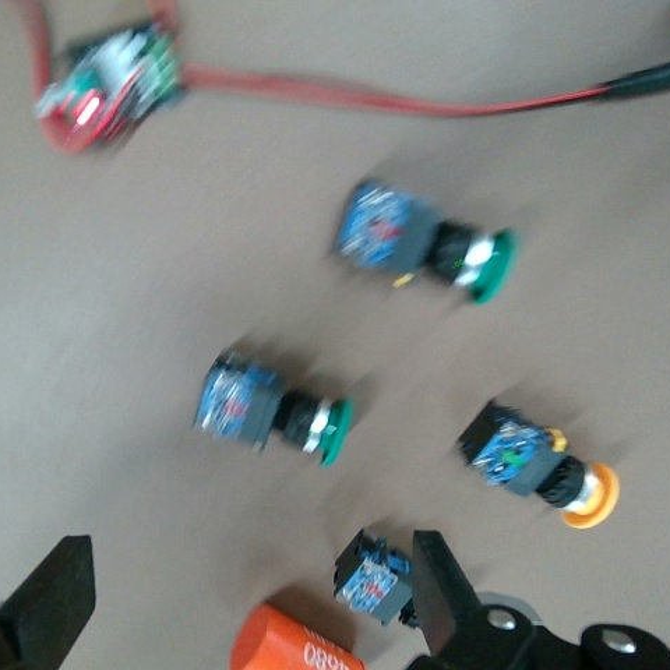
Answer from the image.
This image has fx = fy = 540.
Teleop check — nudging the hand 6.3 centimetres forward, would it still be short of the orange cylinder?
Yes
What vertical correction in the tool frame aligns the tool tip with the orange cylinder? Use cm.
Down 13.4 centimetres
